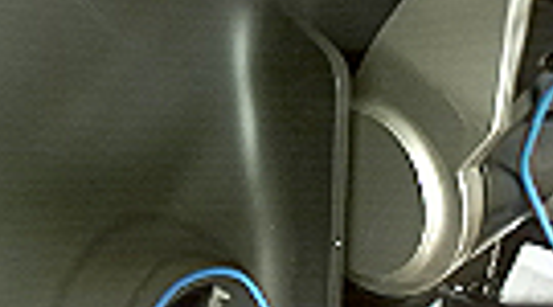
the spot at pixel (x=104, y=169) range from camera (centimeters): 16.0
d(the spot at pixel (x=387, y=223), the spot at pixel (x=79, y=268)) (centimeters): 14.9
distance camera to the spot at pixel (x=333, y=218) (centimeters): 20.4
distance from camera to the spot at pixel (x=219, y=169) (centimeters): 19.6
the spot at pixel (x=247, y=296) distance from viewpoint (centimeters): 21.5
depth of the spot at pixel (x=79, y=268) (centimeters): 15.6
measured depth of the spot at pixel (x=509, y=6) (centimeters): 15.2
